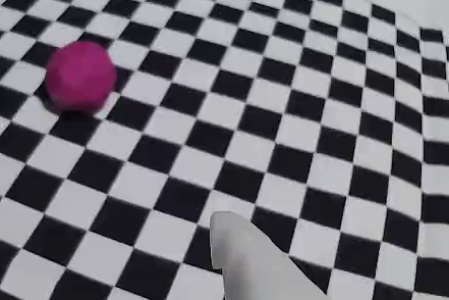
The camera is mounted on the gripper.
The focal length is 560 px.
How far away from the viewer does the pink ball sit? Answer in centimeters. A rough figure will do. Just the number.
Answer:
25
Any idea how wide the pink ball is? Answer in centimeters. A rough figure will do. Just the number.
Answer:
3
